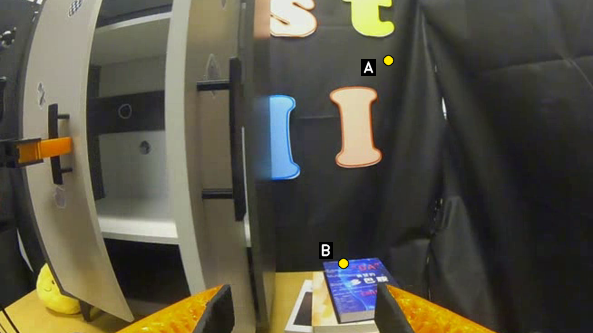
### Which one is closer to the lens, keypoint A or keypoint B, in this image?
Keypoint B is closer to the camera.

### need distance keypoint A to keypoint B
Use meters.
About 0.25 m.

